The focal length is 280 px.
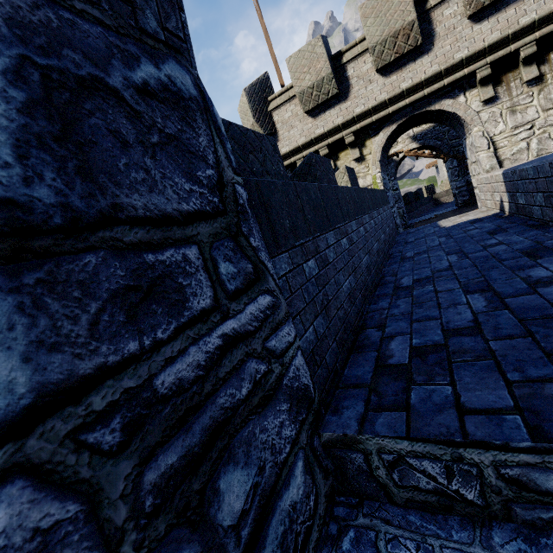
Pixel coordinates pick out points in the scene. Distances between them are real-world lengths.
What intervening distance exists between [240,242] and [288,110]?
1085 cm

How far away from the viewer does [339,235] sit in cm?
341

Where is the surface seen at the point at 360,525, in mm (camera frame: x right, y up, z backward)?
(482, -1426, -1582)

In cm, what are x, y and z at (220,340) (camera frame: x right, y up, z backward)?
(-25, -29, -123)

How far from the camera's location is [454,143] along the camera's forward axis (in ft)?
50.1

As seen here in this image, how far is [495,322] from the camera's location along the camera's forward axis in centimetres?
228

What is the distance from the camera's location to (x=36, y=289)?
72cm

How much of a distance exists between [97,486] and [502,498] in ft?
5.81

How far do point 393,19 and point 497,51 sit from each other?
3028 mm

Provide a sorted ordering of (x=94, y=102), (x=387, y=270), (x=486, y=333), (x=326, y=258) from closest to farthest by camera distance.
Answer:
(x=94, y=102) → (x=486, y=333) → (x=326, y=258) → (x=387, y=270)

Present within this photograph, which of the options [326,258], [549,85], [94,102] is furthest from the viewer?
[549,85]

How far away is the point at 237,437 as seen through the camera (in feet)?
3.86

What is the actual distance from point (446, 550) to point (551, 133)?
36.4ft

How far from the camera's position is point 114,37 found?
112 centimetres

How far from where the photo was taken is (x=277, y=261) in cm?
192

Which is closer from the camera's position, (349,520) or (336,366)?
(349,520)

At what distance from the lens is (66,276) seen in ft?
2.56

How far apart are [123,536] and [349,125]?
11.3 meters

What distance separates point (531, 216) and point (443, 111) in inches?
223

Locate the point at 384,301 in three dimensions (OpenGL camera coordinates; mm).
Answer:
(1445, -328, -3686)

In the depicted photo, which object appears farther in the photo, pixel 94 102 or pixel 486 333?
pixel 486 333

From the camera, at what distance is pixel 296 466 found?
1485 mm

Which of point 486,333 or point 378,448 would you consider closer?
point 378,448
